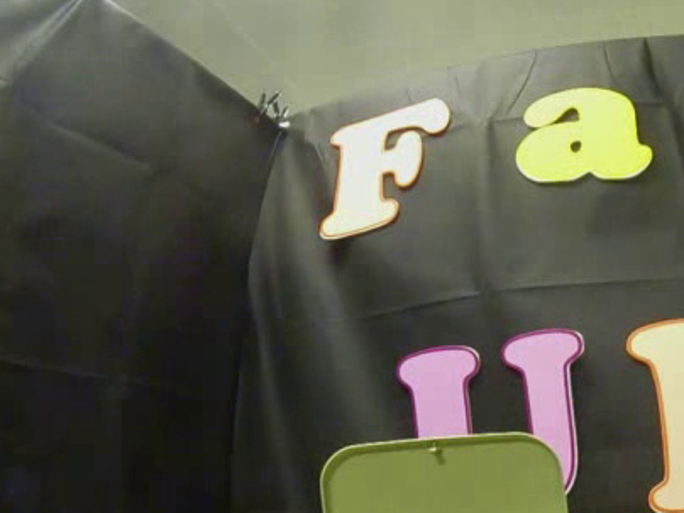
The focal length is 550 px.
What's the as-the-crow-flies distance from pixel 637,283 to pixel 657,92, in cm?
43.3 centimeters.
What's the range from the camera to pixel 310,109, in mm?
1236 millimeters.
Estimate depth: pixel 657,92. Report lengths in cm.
81.6 centimeters.
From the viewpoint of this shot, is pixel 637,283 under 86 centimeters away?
Yes.
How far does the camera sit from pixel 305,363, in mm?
966 millimeters.
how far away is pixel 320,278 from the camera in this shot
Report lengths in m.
1.008 meters.
